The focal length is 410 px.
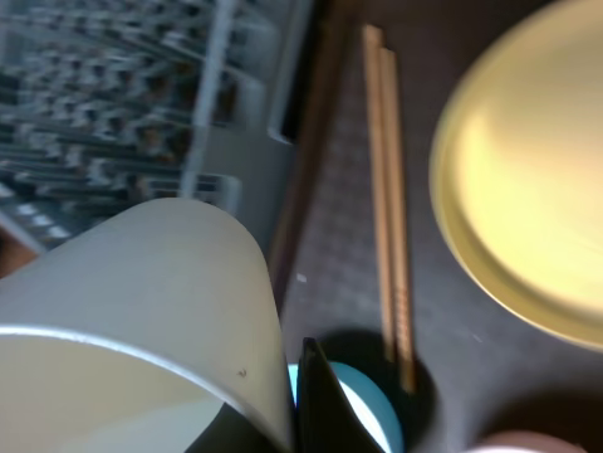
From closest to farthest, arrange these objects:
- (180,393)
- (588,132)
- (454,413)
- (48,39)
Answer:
(180,393) < (588,132) < (454,413) < (48,39)

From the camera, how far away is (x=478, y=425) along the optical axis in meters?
0.27

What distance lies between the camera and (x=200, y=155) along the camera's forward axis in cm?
26.6

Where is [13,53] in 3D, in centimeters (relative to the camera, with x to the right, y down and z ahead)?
(-40.2, -24.1, 54.3)

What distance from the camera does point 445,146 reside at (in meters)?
0.26

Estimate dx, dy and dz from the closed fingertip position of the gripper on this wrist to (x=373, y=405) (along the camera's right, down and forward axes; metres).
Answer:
(0.052, 0.084, 0.177)

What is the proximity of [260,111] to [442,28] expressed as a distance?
0.13 meters

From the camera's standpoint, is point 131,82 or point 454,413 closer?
point 454,413

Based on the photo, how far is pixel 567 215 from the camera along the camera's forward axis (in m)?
0.24

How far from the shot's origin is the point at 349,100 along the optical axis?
310mm

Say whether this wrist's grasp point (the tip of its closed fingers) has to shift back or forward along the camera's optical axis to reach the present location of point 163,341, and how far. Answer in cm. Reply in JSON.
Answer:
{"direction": "back", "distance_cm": 4.0}

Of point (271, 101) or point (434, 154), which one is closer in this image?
point (434, 154)

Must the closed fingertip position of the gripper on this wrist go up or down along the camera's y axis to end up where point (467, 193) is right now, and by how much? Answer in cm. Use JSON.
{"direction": "up", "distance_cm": 5.6}

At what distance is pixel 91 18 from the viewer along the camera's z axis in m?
0.46

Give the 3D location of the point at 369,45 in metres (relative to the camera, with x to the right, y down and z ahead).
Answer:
(0.049, -0.131, 0.298)

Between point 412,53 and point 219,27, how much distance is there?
0.435 feet

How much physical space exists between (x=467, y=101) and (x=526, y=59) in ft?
0.12

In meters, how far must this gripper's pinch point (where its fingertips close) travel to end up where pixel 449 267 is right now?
0.21

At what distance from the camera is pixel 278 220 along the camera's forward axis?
1.150 ft

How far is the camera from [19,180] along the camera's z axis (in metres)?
0.54

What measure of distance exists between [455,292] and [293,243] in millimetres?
132

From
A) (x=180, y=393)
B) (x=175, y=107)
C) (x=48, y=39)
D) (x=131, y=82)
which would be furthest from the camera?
(x=48, y=39)

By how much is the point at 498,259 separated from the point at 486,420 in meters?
0.10

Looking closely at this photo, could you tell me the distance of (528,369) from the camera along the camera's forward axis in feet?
0.83

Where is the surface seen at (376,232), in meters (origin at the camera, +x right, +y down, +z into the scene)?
(0.054, 0.004, 0.302)

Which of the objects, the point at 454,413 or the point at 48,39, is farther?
the point at 48,39

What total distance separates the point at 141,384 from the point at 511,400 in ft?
0.79
